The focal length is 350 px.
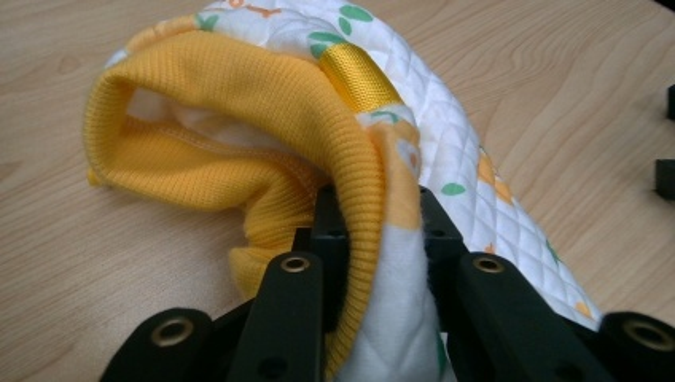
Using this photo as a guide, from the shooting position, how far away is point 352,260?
0.254ft

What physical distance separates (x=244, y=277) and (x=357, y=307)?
0.051 metres

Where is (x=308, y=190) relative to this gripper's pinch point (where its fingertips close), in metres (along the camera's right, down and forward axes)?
(-0.019, -0.008, 0.002)

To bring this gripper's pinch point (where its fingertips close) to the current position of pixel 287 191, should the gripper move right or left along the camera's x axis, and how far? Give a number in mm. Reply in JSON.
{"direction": "left", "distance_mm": 26}

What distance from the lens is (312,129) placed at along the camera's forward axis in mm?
90

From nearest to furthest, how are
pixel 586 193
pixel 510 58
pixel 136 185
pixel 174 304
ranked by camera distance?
pixel 136 185
pixel 174 304
pixel 586 193
pixel 510 58

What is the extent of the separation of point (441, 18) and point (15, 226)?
0.909 feet

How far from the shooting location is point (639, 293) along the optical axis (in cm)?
15.6

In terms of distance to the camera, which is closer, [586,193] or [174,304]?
[174,304]

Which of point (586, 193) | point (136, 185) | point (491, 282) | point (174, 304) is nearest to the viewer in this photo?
point (491, 282)

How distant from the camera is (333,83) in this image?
0.095 m

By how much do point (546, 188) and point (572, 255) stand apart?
0.122ft

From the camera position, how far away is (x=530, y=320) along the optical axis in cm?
5.7

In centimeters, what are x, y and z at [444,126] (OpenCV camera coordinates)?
(4.4, -2.7, 14.3)

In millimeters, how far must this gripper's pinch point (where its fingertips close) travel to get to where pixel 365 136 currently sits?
35

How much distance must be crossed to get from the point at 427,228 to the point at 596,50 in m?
0.265

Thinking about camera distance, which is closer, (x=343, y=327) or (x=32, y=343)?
(x=343, y=327)

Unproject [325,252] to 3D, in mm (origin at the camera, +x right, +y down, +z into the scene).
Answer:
(-3, 14, 78)

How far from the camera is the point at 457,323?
0.245 feet

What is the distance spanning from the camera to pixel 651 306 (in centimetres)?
15.3

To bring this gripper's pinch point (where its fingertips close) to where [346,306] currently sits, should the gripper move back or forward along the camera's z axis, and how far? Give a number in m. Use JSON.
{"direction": "back", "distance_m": 0.037}

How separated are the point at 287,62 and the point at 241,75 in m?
0.013

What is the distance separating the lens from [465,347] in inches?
2.79

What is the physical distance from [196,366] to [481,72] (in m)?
0.232

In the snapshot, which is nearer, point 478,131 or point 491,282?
point 491,282

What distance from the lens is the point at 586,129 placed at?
208 millimetres

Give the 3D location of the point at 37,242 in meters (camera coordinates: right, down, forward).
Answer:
(-0.124, 0.021, 0.142)
